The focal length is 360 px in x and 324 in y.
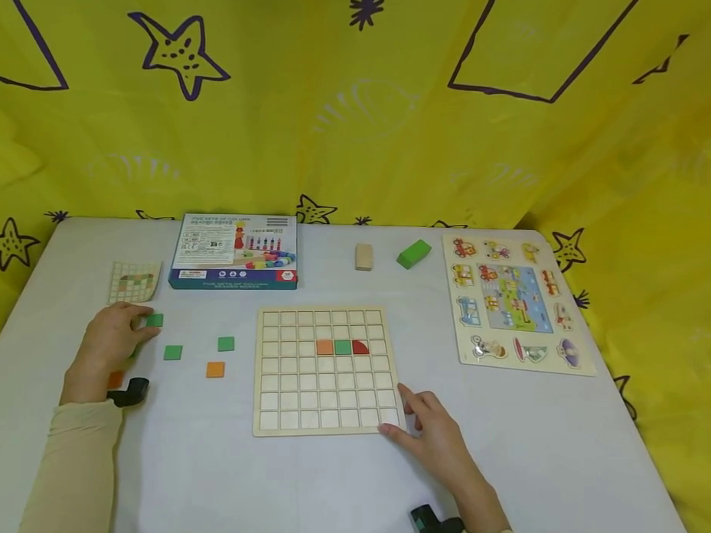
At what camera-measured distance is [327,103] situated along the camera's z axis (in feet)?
1.577

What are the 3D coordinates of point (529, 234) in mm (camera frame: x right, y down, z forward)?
(353, -74, 797)

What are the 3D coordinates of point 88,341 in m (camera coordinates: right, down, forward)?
(-0.362, 0.113, 0.450)

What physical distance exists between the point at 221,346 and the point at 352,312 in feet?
0.757

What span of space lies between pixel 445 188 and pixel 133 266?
58.1 centimetres

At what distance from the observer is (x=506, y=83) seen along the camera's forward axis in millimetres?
490

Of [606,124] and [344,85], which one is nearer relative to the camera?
[344,85]

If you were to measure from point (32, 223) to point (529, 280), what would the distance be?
93.9cm

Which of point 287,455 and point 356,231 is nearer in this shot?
point 287,455

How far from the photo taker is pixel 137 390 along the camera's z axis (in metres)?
0.470

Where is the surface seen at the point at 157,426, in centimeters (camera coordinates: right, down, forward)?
(-28.1, 25.4, 48.2)

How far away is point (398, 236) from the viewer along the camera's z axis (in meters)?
0.757

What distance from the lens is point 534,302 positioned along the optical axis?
70.2cm

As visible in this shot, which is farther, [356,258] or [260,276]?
[356,258]

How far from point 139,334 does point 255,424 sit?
0.762 ft

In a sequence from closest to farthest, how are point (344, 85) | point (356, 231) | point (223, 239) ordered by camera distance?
point (344, 85) < point (223, 239) < point (356, 231)

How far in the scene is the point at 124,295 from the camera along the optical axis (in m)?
0.580

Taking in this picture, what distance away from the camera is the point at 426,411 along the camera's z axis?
52.1 centimetres

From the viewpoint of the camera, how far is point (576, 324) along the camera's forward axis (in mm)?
690

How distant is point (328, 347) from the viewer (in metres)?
0.594

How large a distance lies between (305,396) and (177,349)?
221 mm

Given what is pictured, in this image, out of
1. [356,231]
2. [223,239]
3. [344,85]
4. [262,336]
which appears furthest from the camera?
[356,231]

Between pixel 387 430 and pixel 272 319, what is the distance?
0.257 metres
